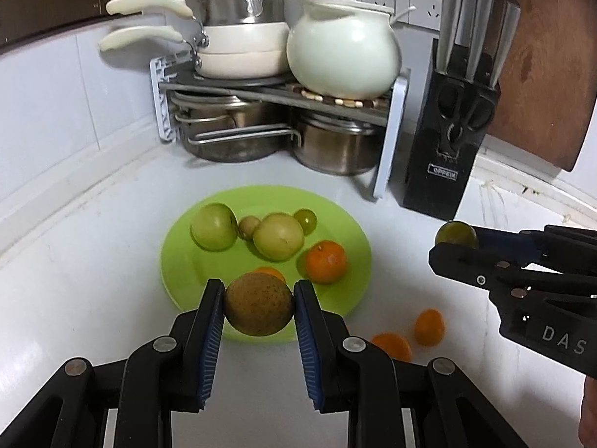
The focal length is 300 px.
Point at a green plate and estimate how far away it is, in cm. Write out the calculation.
Location: (174, 256)
Edges: (162, 245), (371, 252)
Apparent size = sqrt((371 - 162)**2 + (252 - 245)**2) = 209 px
Actual size ~ 22.2 cm
Depth = focal length * actual size / apparent size = 300 * 22.2 / 209 = 31.9 cm
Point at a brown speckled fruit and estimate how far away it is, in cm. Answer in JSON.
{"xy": [258, 305], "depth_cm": 10.6}
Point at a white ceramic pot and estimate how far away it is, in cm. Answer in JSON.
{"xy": [342, 45], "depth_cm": 29.8}
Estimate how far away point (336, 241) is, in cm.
32.8
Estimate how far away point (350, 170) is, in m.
0.446
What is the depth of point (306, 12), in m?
0.313
